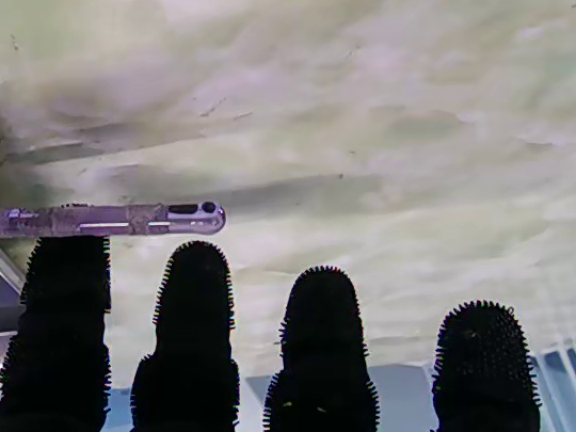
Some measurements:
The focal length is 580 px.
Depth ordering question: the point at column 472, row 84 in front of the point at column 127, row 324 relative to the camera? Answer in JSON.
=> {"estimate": true}
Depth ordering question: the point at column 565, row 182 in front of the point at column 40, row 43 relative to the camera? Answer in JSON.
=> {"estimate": false}
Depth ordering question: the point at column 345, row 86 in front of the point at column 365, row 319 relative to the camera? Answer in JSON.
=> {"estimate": true}
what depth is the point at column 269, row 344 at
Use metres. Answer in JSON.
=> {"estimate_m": 0.401}
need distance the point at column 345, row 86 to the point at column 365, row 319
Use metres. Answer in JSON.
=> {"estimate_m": 0.248}
